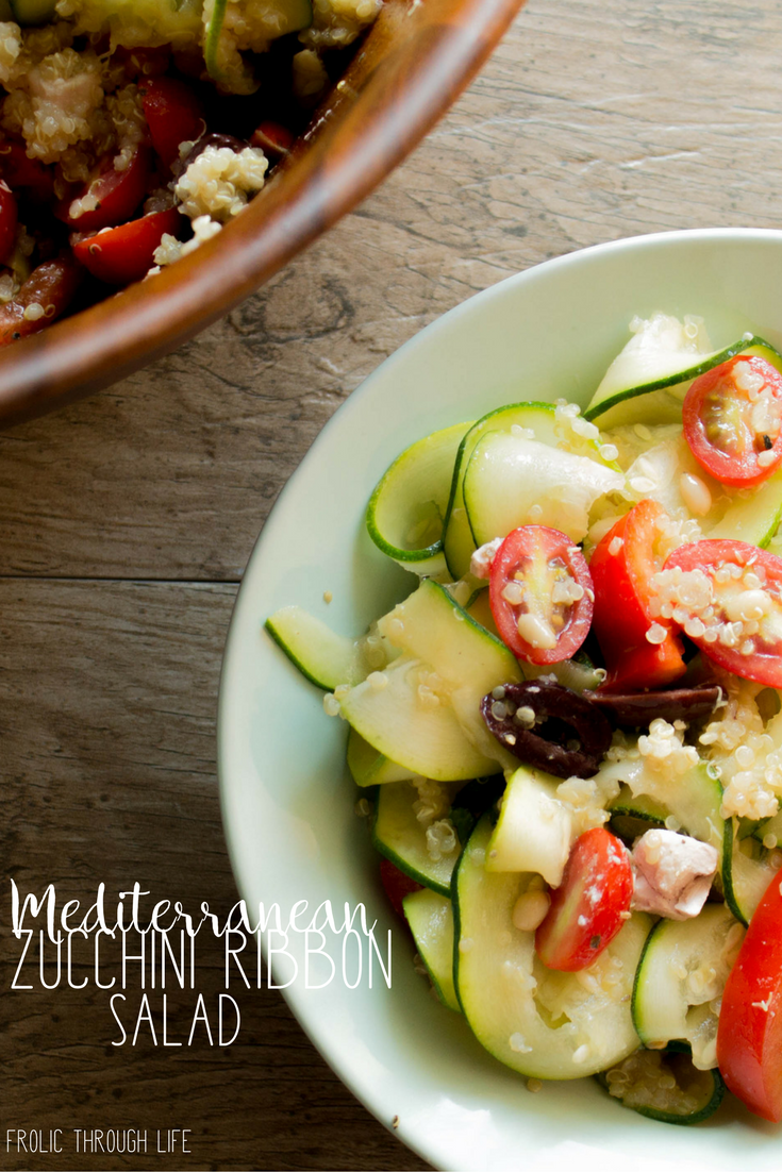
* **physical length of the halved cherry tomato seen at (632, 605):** 3.3 centimeters
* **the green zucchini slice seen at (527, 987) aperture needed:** 3.8 centimeters
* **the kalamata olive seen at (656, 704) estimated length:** 2.4 centimeters
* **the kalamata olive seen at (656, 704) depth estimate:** 27.9 centimeters
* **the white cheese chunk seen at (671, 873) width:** 1.6 centimeters
